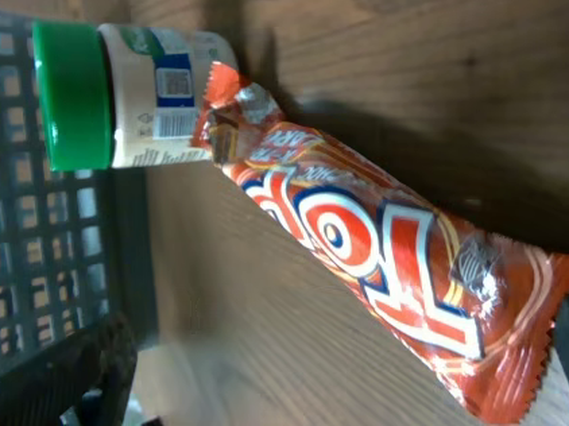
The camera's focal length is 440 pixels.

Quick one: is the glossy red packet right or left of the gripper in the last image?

right

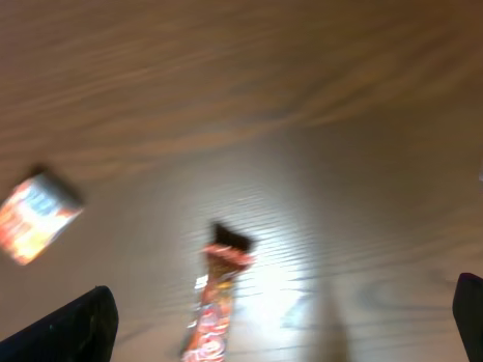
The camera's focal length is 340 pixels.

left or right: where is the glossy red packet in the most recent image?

left

